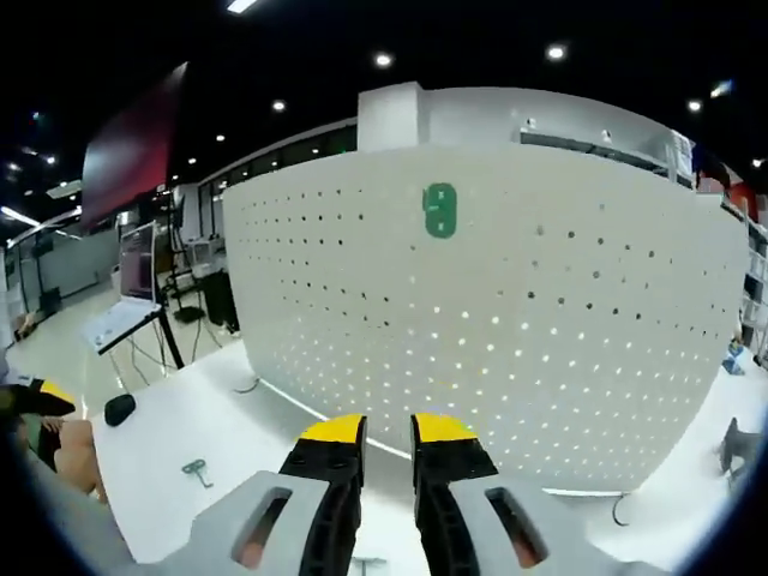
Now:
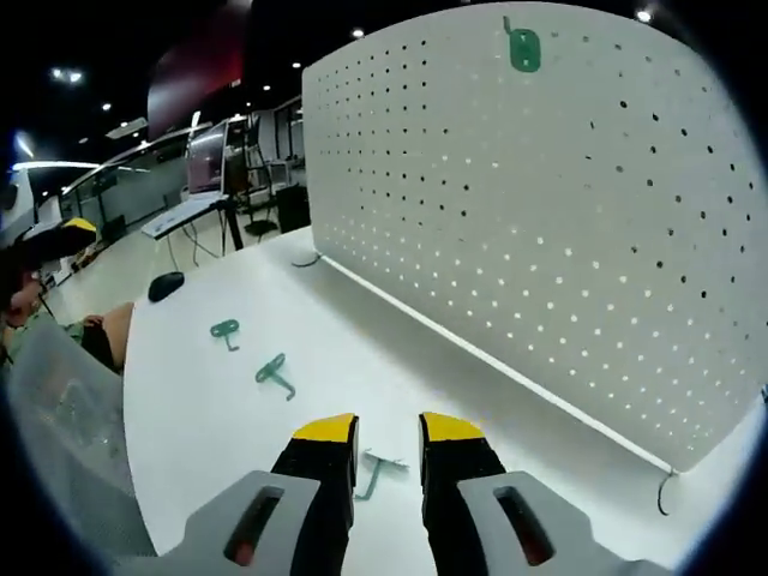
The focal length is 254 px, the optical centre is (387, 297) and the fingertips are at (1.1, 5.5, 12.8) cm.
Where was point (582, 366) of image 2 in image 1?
[515, 446]
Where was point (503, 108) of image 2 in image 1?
[421, 258]
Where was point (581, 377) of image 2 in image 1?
[516, 453]
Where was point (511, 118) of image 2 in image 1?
[430, 267]
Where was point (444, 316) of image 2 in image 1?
[382, 419]
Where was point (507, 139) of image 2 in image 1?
[426, 280]
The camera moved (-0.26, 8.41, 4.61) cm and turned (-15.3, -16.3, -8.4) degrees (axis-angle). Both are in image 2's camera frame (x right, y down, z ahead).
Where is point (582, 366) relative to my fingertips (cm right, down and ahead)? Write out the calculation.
Same point in image 1: (515, 446)
Lens distortion: too large to triangulate
Depth ~ 17.7 cm
Right of the camera ~ 17.9 cm
Down from the camera ~ 6.4 cm
From the fingertips = (right, down, depth) - fingertips = (17.9, 6.4, 17.7) - (1.1, 5.5, 12.8) = (16.8, 0.9, 4.9) cm
If I closed now, would that point be between the fingertips? no
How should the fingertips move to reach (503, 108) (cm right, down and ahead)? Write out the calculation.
Same point in image 1: (421, 258)
Lens distortion: too large to triangulate
Depth ~ 14.3 cm
Right of the camera ~ 9.1 cm
Down from the camera ~ -14.9 cm
From the fingertips = (right, down, depth) - fingertips = (9.1, -14.9, 14.3) - (1.1, 5.5, 12.8) = (8.0, -20.4, 1.5) cm
If I closed now, would that point be between the fingertips? no
